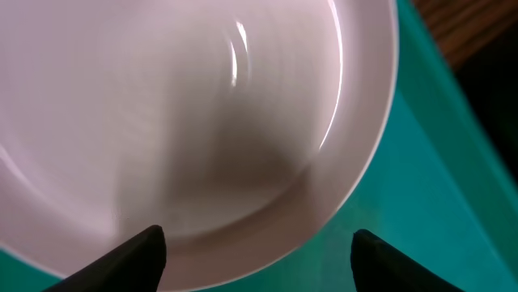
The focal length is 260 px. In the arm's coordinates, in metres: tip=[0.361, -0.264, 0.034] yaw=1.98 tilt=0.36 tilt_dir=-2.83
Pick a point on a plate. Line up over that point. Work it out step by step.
Plate: at (195, 109)
Going straight down, the gripper lands at: (255, 213)
Error right in the image ≈ -0.027 m
Error up in the image ≈ 0.048 m
Image right, in the arm's axes = (cos(yaw), sin(yaw)) = (cos(1.98), sin(1.98)) = (-0.398, 0.917)
Image up, in the arm's axes = (-sin(yaw), cos(yaw)) = (-0.917, -0.398)
Move = error right · image right + error up · image up = -0.027 · (-0.398, 0.917) + 0.048 · (-0.917, -0.398) = (-0.033, -0.044) m
Target = tip + move = (0.361, -0.264) + (-0.033, -0.044) = (0.328, -0.308) m
Distance to move = √((-0.033)² + (-0.044)²) = 0.055 m
Lined up before moving (within 0.02 m)? 0.055 ≥ 0.02, so no
